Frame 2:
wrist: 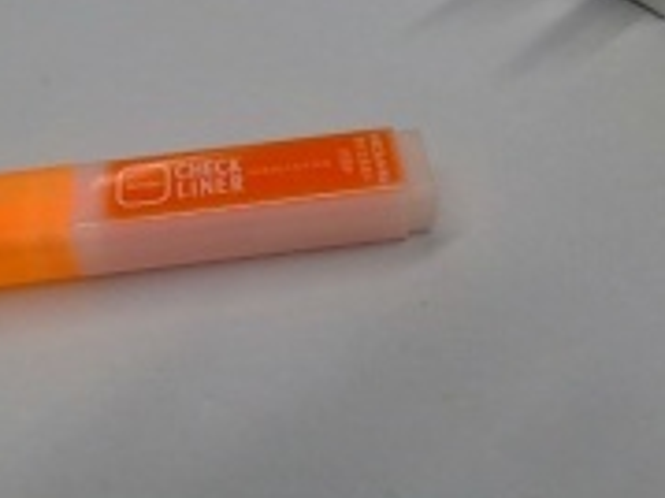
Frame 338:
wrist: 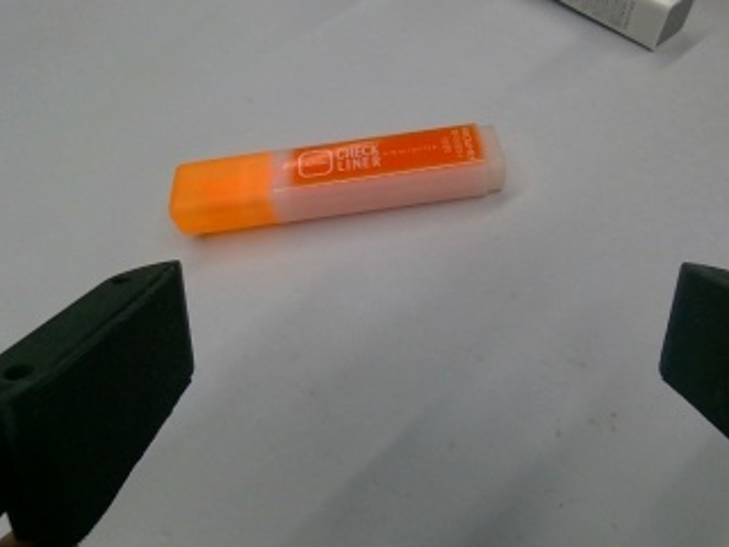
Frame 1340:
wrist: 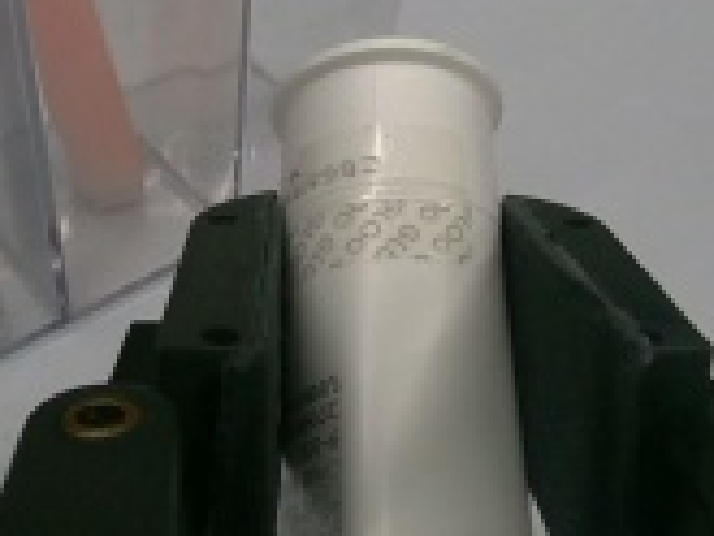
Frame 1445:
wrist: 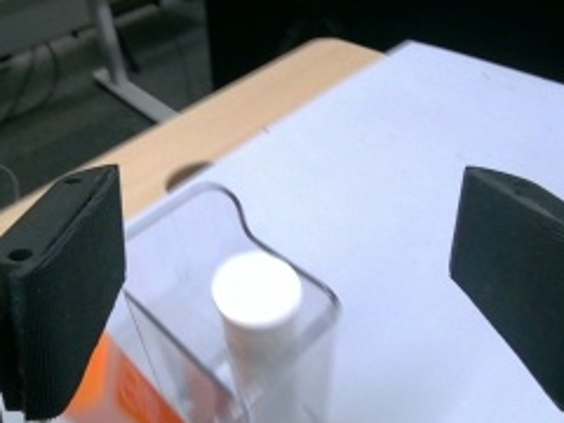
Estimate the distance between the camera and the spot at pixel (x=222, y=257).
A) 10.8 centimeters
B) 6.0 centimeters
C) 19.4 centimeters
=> C)
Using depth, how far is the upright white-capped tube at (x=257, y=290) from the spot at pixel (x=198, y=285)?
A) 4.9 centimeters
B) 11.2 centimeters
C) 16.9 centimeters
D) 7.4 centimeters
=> A)
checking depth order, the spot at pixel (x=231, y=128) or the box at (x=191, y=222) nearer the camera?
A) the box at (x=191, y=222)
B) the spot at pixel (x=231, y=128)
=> A)
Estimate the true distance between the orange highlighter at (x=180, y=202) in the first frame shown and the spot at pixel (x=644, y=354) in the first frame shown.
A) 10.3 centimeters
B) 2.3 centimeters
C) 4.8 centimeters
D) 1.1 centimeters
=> A)
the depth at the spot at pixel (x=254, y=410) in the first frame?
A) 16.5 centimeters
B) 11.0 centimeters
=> A)
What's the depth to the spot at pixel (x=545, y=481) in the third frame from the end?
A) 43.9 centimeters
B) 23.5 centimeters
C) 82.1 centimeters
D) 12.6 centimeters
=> D)
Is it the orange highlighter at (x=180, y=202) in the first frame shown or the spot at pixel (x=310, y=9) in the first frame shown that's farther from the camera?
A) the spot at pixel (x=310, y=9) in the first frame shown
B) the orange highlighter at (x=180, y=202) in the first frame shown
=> A)
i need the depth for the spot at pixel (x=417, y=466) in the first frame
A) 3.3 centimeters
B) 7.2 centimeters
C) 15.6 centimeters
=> C)
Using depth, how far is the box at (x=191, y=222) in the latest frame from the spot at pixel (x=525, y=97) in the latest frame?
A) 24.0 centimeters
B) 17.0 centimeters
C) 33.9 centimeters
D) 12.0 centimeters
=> C)
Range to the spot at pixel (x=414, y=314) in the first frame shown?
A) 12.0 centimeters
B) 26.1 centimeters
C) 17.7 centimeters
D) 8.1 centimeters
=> C)
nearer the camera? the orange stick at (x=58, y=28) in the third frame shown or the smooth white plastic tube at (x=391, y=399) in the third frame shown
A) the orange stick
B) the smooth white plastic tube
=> B)
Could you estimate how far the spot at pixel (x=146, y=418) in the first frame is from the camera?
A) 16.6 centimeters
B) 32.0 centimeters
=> A)
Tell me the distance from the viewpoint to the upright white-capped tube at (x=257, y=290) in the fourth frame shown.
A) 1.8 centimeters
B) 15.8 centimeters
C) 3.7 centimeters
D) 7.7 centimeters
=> B)
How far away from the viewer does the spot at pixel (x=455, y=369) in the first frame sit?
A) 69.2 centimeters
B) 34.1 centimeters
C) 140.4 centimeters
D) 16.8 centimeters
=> D)
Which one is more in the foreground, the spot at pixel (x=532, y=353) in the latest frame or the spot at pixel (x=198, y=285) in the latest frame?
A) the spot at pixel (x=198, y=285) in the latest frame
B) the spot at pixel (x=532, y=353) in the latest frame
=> B)
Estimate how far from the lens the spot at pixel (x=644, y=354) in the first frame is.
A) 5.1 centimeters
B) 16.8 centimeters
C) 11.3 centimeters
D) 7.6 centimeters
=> B)
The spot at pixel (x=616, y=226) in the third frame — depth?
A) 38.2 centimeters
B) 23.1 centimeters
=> B)
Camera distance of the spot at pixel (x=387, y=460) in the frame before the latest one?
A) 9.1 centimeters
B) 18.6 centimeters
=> A)
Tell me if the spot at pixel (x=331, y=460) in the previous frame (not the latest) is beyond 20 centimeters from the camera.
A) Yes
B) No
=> B)
